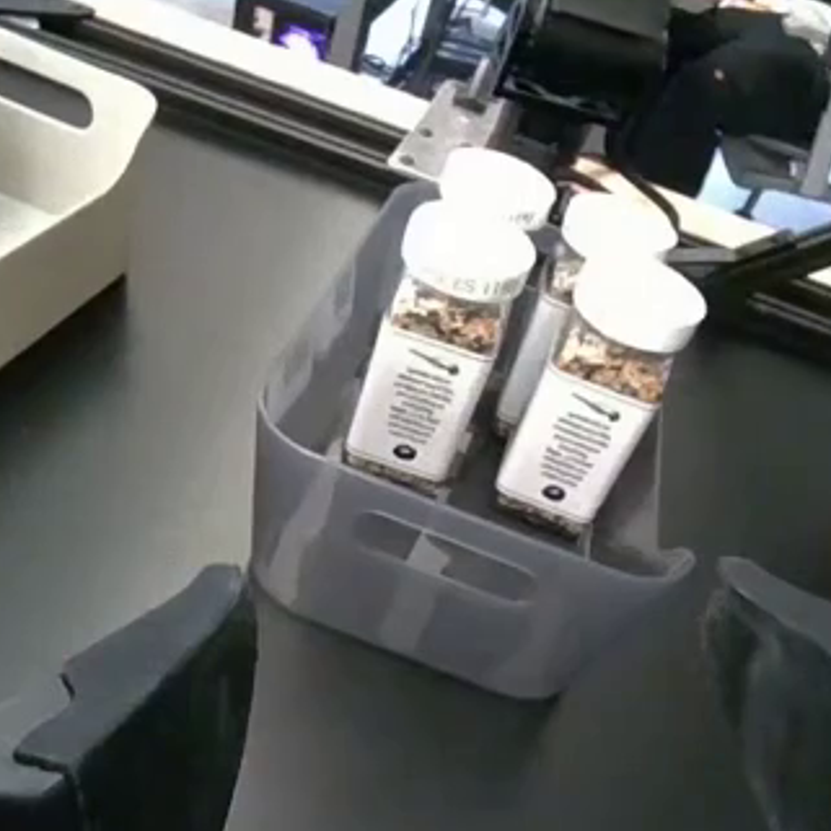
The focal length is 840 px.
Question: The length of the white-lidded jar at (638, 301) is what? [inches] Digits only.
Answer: 4.3

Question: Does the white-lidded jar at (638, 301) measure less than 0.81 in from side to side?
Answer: No

